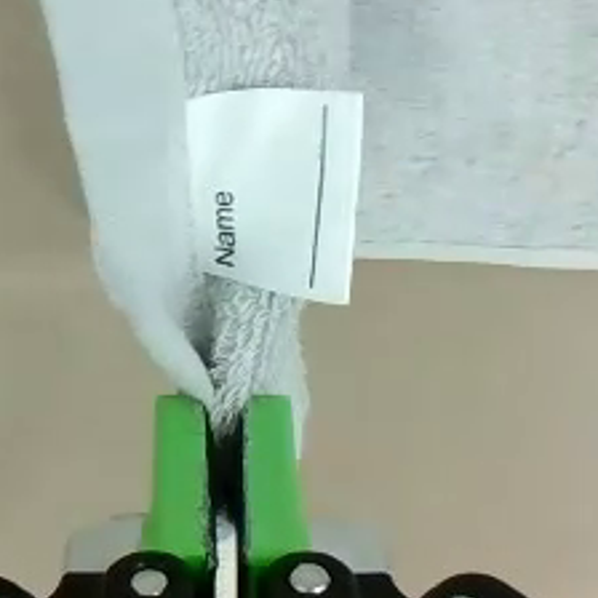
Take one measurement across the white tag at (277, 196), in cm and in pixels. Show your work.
Physical span ≈ 2.7 cm
Endpoints: (190, 196), (359, 196)
Span in pixels = 359 − 190 = 169 px
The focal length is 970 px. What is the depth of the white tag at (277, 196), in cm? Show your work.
Depth = focal length × physical span / span in pixels = 970 × 2.7 / 169 = 15.5 cm
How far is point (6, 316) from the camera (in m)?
0.27
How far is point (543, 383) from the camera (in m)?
0.29
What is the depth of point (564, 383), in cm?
29.4
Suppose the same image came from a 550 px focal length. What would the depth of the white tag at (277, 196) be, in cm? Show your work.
Depth = focal length × physical span / span in pixels = 550 × 2.7 / 169 = 8.8 cm
